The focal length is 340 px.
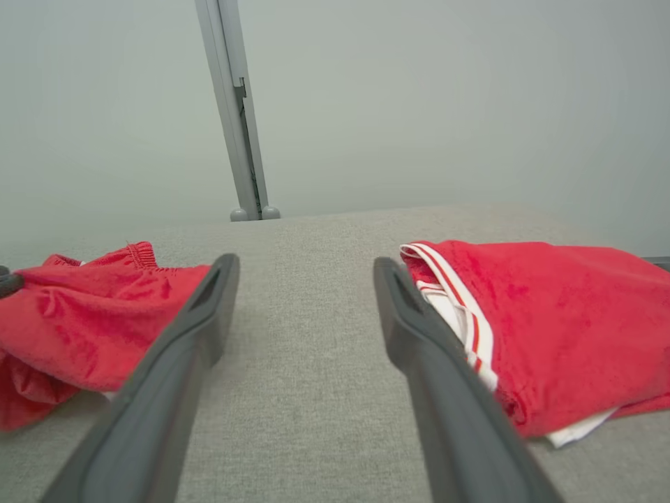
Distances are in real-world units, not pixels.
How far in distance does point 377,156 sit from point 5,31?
2.282 feet

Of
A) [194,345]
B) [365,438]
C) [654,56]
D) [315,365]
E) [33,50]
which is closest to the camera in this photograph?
[194,345]

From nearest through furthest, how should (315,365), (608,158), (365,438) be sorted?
(365,438), (315,365), (608,158)

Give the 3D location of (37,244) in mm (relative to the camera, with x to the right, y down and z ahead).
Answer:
(-406, -10, 429)

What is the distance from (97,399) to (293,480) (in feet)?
0.470

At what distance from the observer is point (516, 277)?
277mm

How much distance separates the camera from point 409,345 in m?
0.081

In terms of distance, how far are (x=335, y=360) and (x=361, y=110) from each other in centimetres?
51.3

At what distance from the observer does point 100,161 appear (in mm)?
648

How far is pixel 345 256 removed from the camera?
0.348 meters

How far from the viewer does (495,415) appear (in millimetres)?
64

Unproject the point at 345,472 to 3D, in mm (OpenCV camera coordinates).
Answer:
(6, 119, 184)

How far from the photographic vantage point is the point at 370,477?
182 millimetres

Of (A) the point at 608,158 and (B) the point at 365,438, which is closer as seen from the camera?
(B) the point at 365,438

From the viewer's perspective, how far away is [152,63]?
561 millimetres

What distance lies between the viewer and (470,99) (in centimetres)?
62.7

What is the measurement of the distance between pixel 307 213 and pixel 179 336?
675 mm

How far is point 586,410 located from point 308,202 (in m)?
0.601

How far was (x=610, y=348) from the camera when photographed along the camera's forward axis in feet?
0.733

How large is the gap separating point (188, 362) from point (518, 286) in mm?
263

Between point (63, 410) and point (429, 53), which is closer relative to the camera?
point (63, 410)

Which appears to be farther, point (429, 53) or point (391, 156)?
point (391, 156)

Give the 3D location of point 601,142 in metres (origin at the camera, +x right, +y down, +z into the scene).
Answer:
(0.521, -0.212, 0.684)
